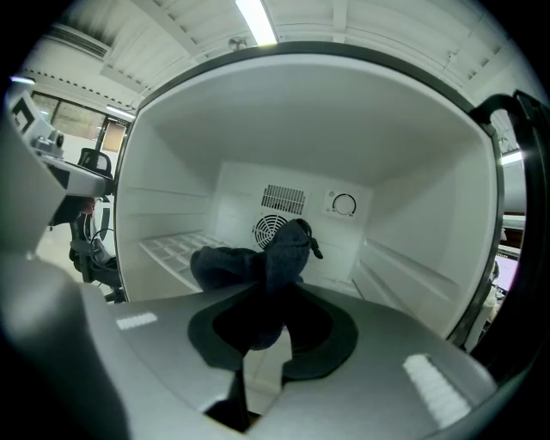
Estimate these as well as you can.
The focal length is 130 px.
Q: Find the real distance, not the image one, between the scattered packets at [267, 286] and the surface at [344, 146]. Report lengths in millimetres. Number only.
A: not in the image
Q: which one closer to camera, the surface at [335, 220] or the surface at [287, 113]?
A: surface at [287, 113]
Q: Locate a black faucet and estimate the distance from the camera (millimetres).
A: not in view
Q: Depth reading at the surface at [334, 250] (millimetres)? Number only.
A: 239
